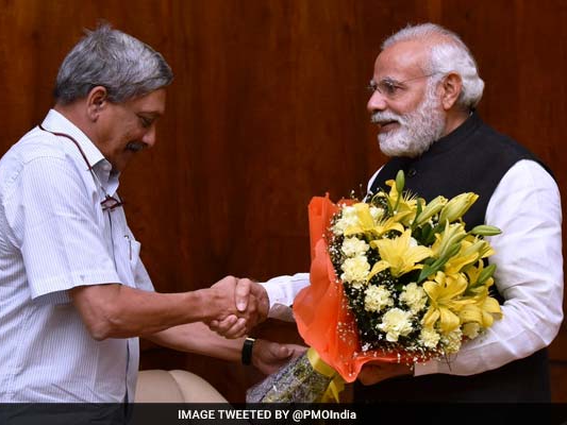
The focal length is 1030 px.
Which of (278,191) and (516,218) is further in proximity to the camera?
(278,191)

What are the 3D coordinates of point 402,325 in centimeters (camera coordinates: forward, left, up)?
(258, -30, -28)

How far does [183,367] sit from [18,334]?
2099 mm

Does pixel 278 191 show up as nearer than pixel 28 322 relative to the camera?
No

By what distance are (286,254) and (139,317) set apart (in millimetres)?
2167

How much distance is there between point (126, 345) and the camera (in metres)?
3.00

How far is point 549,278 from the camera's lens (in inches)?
111

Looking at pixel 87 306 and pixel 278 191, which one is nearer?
pixel 87 306

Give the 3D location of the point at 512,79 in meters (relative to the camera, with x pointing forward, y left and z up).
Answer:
(4.47, -0.99, 0.58)

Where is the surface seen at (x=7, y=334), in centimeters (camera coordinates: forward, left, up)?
(273, 74, -33)

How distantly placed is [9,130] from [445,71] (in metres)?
1.79

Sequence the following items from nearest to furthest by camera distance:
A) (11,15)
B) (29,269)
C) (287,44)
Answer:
1. (29,269)
2. (11,15)
3. (287,44)

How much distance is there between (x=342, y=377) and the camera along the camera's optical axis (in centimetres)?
287

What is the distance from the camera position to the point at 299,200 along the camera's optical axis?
4.88 metres

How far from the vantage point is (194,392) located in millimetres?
4381

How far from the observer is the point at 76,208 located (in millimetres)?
2685

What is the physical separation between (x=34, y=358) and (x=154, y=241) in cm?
189

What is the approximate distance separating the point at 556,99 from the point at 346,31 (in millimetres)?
1049

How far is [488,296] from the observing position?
2873mm

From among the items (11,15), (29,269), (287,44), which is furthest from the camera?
(287,44)

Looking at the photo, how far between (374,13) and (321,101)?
48 cm

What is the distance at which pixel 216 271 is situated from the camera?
15.9 feet

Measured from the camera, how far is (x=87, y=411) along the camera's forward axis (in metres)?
2.80
